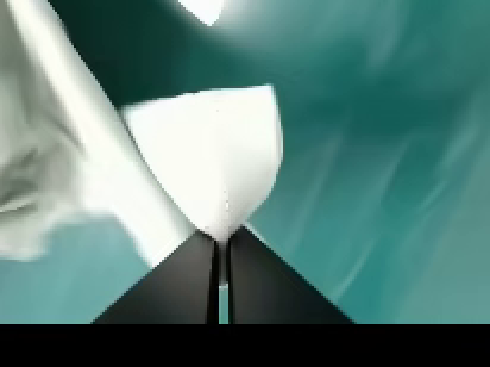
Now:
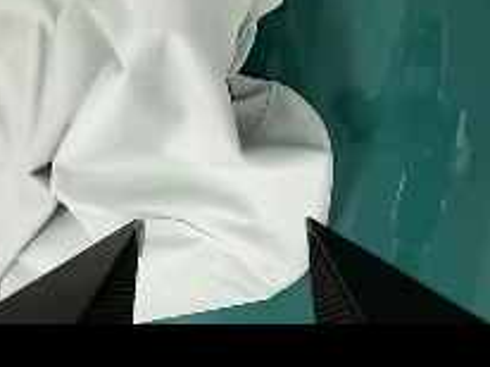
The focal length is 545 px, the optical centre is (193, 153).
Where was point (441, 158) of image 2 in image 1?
out of view
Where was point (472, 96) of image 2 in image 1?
out of view
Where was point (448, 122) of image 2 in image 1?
out of view
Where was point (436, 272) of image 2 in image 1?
out of view
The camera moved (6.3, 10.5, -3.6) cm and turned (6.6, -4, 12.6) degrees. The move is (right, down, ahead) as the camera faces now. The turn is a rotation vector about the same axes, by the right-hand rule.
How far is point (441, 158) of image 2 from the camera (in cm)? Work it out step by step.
In image 1: out of view, so can't triangulate
Depth ≈ 31.7 cm
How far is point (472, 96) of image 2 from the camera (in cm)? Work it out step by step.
In image 1: out of view, so can't triangulate
Depth ≈ 30.3 cm
